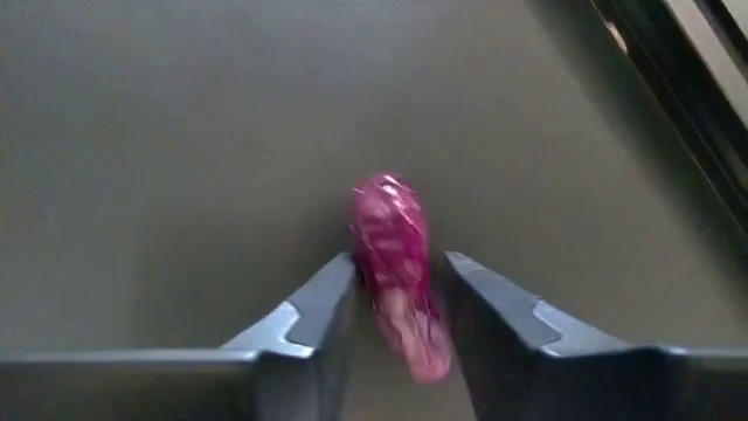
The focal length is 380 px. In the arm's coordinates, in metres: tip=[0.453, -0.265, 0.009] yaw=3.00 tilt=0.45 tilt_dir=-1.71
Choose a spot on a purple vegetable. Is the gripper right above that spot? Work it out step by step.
Purple vegetable: at (400, 281)
Going straight down, the gripper lands at: (409, 275)
Gap right in the picture ≈ -0.004 m
Gap up in the picture ≈ -0.001 m
Picture right, in the arm's axes = (cos(yaw), sin(yaw)) = (cos(3.00), sin(3.00)) = (-0.990, 0.141)
Picture up, in the arm's axes = (-sin(yaw), cos(yaw)) = (-0.141, -0.990)
Move = gap right × picture right + gap up × picture up = -0.004 × (-0.990, 0.141) + (-0.001) × (-0.141, -0.990) = (0.004, 0.000) m
New position = tip + move = (0.453, -0.265) + (0.004, 0.000) = (0.457, -0.265) m
Distance to move = √(0.004² + 0.000²) = 0.004 m
Lined up (within 0.02 m)? 0.004 < 0.02, so yes
